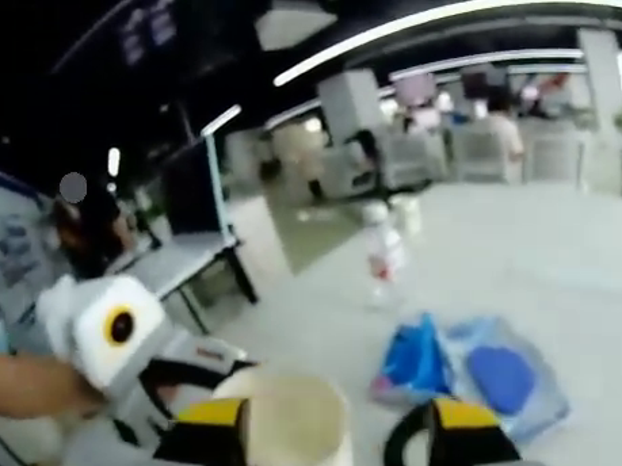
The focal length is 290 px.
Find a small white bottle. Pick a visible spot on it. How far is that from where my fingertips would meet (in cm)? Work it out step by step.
Where the fingertips would meet: at (356, 391), depth: about 12.8 cm
Small white bottle: at (388, 255), depth: about 42.8 cm
Forward = object depth - fingertip depth = 42.8 - 12.8 = 30.0 cm
Right of the fingertips: about 7.3 cm
Down from the fingertips: about -8.3 cm
Total distance = sqrt(forward^2 + right^2 + down^2) = sqrt(30.0^2 + 7.3^2 + (-8.3)^2) = 32.0 cm
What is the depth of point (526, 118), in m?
3.73
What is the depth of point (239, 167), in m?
5.42
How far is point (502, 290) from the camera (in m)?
0.43
